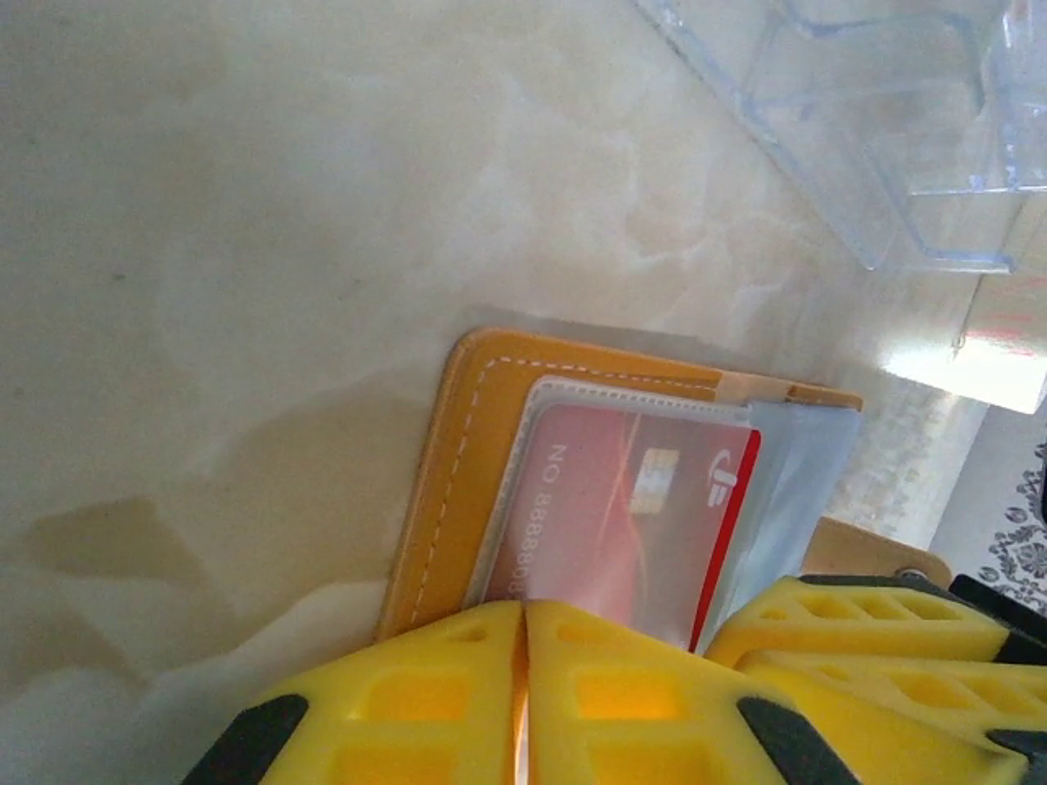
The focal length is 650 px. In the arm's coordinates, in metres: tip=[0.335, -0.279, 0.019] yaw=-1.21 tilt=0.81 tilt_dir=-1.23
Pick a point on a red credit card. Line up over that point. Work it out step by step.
Red credit card: at (630, 524)
Going straight down, the gripper lands at: (488, 610)
Gap right in the image ≈ 0.023 m
Gap up in the image ≈ 0.008 m
Image right, in the arm's axes = (cos(yaw), sin(yaw)) = (cos(-1.21), sin(-1.21)) = (0.353, -0.936)
Image up, in the arm's axes = (-sin(yaw), cos(yaw)) = (0.936, 0.353)
Move = gap right × image right + gap up × image up = 0.023 × (0.353, -0.936) + 0.008 × (0.936, 0.353) = (0.016, -0.019) m
Goal = tip + move = (0.335, -0.279) + (0.016, -0.019) = (0.351, -0.298) m
Distance to move = √(0.016² + (-0.019)²) = 0.025 m
Already lined up (within 0.02 m)? 0.025 ≥ 0.02, so no
